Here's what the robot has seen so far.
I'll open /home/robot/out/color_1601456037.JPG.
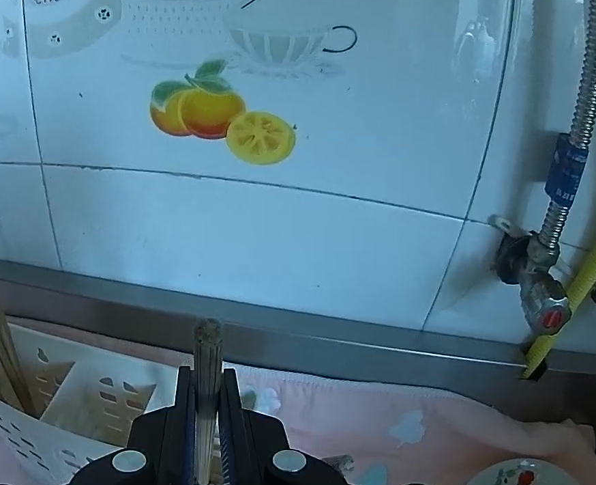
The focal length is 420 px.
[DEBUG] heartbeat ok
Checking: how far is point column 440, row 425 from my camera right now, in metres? The camera is 0.351 m from point column 440, row 425.
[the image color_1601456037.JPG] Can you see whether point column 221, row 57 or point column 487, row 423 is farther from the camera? Point column 487, row 423 lies farther out.
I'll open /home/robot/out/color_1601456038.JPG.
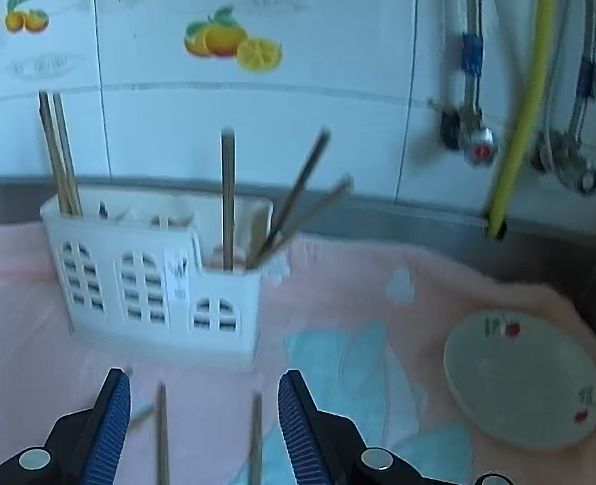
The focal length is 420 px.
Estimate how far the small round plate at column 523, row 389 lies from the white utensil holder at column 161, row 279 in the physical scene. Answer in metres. About 0.363 m.
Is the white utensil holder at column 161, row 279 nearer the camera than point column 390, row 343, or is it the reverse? The white utensil holder at column 161, row 279, by the look of it.
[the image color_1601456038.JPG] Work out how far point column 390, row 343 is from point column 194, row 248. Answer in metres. Close to 0.235 m.
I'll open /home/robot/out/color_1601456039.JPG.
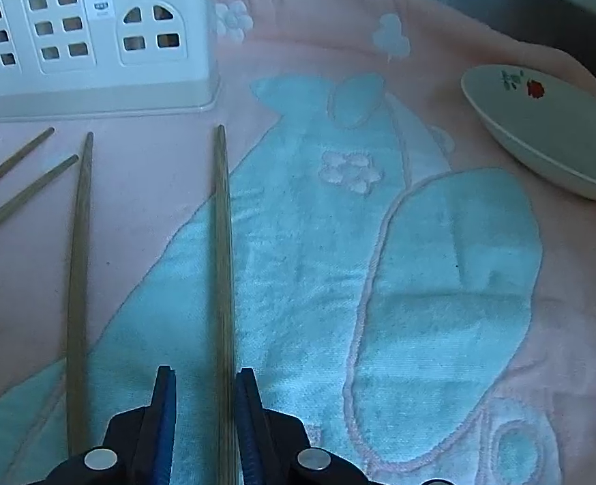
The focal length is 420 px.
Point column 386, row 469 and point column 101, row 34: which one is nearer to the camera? Point column 386, row 469 is closer to the camera.
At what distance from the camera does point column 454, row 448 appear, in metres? The camera is 0.127 m from point column 454, row 448.
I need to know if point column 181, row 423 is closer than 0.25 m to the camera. yes
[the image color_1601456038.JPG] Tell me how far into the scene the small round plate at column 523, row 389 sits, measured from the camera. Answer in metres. 0.363 m from the camera.
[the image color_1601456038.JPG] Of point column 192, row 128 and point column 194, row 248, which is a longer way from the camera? Point column 192, row 128, by depth.
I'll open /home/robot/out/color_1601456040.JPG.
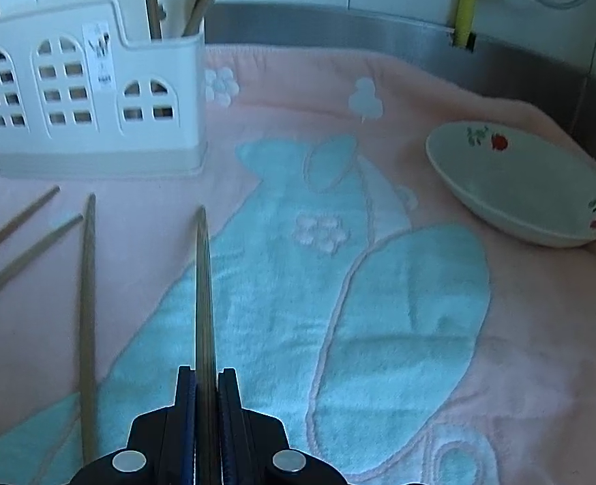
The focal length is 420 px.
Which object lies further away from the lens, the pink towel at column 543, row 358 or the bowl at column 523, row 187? I'd go with the bowl.
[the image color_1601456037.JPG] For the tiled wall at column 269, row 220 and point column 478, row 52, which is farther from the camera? It would be the tiled wall at column 269, row 220.
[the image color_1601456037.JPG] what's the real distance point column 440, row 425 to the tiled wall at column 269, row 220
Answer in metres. Best guess: 0.245 m.
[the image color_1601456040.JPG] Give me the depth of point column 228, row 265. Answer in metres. About 0.237 m from the camera.
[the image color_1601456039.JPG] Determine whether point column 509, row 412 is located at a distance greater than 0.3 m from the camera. no
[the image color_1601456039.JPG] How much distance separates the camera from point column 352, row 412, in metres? The depth is 0.134 m.
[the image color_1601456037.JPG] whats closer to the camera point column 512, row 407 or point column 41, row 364 Point column 41, row 364, by the look of it.
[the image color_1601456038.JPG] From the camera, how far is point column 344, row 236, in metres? I'd say 0.454 m.
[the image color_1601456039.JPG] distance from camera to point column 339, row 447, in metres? Close to 0.124 m.
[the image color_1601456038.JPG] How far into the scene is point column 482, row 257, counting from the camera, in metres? Estimated at 0.454 m.
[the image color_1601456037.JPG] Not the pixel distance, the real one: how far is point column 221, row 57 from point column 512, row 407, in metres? Around 0.393 m.
